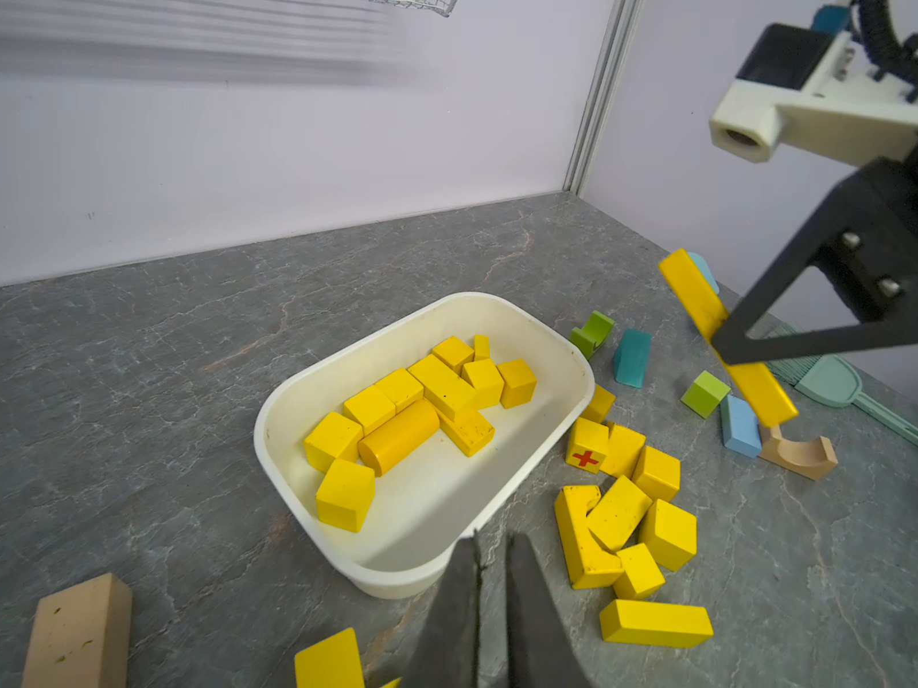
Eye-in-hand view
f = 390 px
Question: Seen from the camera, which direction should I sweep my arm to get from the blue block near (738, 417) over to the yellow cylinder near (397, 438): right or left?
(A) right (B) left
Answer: B

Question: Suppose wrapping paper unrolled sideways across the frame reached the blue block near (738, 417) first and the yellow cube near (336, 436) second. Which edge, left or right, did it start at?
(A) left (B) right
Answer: B

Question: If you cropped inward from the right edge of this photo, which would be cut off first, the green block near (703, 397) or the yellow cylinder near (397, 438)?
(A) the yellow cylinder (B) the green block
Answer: B

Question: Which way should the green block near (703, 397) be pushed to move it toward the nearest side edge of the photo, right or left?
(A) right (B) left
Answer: A

